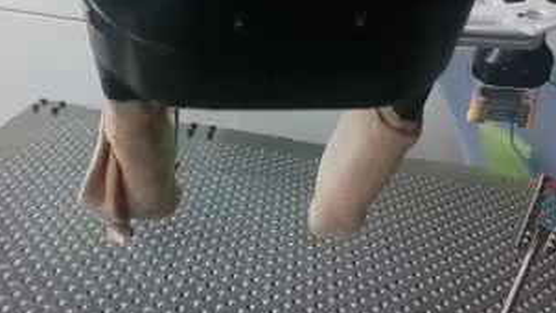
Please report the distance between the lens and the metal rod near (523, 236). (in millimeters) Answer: 434mm
